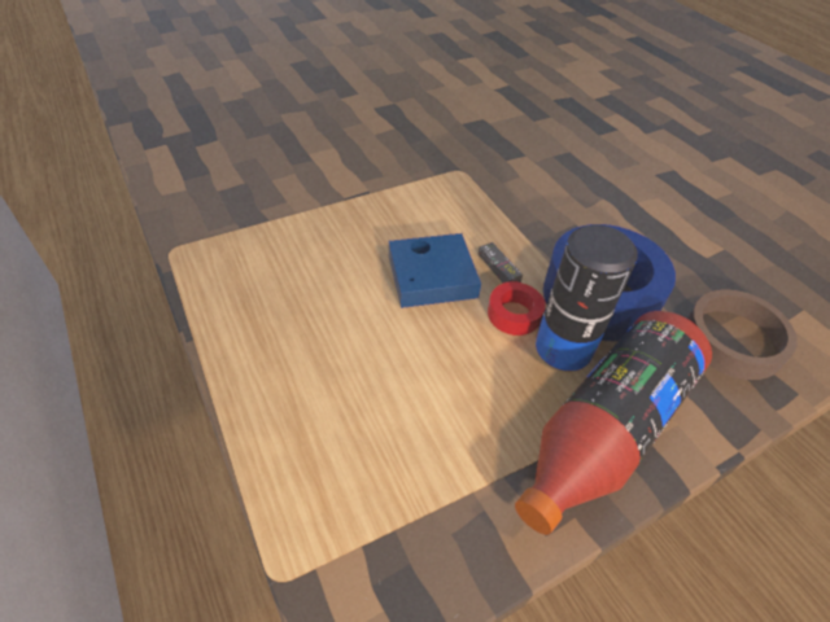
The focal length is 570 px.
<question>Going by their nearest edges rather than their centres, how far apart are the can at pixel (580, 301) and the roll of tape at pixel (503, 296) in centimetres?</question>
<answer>0.7cm</answer>
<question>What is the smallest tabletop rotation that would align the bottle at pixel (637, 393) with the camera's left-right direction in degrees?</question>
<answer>47 degrees</answer>
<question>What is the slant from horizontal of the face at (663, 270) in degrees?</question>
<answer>0 degrees</answer>
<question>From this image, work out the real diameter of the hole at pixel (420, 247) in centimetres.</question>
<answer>2.1cm</answer>
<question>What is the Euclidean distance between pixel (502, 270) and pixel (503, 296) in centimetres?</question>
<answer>3.7cm</answer>
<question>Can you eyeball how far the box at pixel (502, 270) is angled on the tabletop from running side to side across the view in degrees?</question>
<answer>62 degrees</answer>
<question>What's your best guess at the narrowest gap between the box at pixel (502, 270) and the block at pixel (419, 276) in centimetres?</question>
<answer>1.6cm</answer>
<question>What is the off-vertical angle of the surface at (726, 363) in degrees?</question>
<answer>1 degree</answer>
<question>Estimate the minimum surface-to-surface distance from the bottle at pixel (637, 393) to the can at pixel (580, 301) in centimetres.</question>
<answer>1.2cm</answer>
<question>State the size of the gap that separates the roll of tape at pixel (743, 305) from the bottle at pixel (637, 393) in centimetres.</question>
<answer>3.8cm</answer>
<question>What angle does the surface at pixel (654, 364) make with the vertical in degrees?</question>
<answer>85 degrees</answer>
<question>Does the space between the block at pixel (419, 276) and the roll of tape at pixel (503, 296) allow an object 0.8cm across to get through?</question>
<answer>yes</answer>
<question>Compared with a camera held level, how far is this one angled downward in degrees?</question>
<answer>49 degrees</answer>
